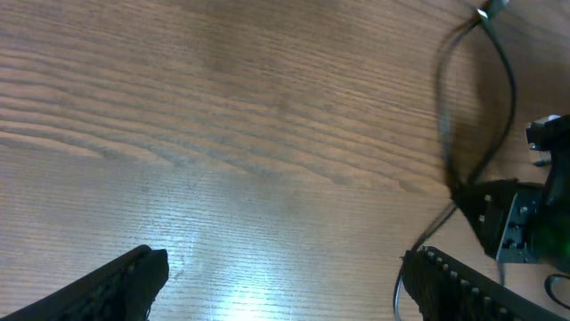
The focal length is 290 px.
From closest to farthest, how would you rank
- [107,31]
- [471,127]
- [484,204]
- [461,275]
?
[461,275] → [107,31] → [484,204] → [471,127]

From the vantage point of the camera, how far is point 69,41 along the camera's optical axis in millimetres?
243

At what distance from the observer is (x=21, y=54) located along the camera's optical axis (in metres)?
0.24

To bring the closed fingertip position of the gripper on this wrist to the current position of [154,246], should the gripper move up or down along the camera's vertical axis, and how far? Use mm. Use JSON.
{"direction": "down", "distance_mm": 49}

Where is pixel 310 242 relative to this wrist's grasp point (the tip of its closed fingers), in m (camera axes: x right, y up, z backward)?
(0.026, -0.055, -0.217)

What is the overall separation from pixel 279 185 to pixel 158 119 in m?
0.13

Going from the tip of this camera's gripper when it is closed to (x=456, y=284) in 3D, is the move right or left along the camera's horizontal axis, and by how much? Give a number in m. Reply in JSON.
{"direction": "right", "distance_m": 0.045}

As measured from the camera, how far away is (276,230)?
0.30 m

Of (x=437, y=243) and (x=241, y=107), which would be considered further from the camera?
(x=437, y=243)

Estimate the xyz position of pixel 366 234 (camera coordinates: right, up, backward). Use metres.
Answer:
(0.089, -0.082, -0.325)

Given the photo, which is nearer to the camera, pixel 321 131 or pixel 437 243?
pixel 321 131

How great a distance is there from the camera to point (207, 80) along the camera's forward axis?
270mm

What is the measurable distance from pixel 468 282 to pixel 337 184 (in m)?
0.24

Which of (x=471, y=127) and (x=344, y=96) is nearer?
(x=344, y=96)

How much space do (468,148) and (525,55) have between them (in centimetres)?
13.0

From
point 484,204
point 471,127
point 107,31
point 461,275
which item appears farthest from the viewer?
point 471,127

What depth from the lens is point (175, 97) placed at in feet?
0.87

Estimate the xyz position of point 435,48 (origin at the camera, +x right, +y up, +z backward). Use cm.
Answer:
(16.3, 12.3, -31.5)

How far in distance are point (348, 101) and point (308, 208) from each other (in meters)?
0.12

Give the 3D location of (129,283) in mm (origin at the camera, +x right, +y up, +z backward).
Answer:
(-44, -34, -80)

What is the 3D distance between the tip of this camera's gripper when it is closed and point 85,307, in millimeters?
54

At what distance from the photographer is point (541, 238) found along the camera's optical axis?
0.760 feet

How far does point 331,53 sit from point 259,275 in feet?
0.79

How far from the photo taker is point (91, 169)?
0.26m

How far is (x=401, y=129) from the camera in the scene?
0.32 m

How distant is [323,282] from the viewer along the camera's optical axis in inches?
12.64

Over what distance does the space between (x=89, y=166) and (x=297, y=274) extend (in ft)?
0.75
